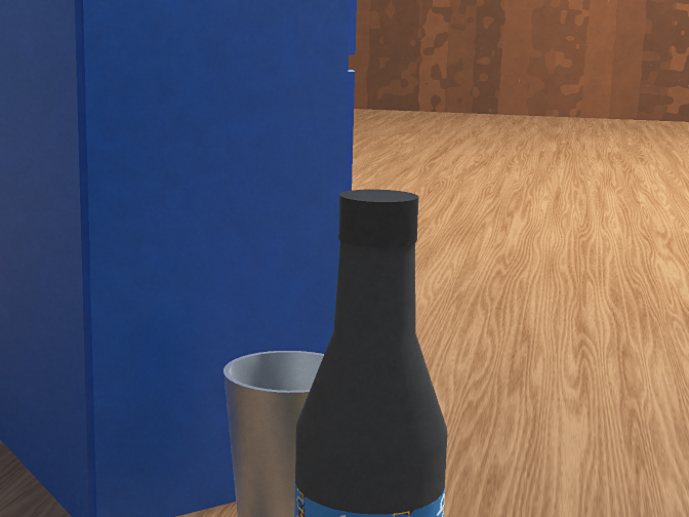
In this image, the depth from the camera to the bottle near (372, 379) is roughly 404 millimetres.
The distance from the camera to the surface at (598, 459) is 758 millimetres.
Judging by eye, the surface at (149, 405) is 627 millimetres from the camera.
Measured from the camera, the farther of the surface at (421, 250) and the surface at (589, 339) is the surface at (421, 250).
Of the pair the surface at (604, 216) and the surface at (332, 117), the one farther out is the surface at (604, 216).
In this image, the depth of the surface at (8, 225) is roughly 693 millimetres.
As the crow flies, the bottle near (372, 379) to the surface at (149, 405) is 258 millimetres.
